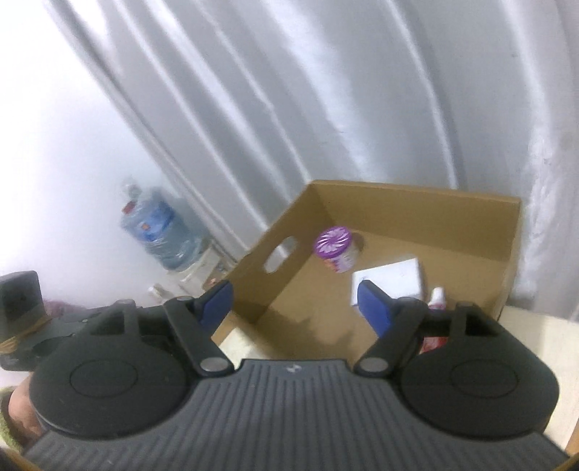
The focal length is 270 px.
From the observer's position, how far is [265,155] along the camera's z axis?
27.99 inches

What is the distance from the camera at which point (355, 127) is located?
17.93 inches

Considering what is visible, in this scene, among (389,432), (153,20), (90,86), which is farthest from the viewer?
(90,86)

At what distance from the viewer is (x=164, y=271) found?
1.365 meters

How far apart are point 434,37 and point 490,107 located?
12.2cm

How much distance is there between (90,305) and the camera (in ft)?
3.450

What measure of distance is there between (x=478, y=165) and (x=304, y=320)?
0.396 metres

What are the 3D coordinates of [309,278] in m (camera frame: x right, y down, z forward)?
(0.033, 0.107, 0.517)

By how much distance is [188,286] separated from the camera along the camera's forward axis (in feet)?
4.300

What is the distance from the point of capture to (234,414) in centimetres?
4.2

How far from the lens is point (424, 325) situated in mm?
77

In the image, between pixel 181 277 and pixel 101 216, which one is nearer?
pixel 101 216

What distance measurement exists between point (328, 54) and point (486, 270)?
1.346 feet

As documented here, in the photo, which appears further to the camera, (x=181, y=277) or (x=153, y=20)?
(x=181, y=277)

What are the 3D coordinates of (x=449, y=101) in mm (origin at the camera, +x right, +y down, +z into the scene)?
(230, -177, 320)

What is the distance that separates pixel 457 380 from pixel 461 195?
0.322 m

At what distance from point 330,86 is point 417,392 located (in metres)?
0.453

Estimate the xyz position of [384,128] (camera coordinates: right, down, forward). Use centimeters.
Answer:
(15.8, -16.2, 42.8)

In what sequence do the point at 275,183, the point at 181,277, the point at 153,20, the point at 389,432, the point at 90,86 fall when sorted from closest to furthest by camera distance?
the point at 389,432
the point at 153,20
the point at 275,183
the point at 90,86
the point at 181,277

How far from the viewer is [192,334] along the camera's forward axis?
6.9 cm

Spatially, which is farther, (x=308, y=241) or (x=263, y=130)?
(x=263, y=130)

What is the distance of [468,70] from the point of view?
10.20 inches

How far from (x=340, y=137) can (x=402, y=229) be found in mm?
207
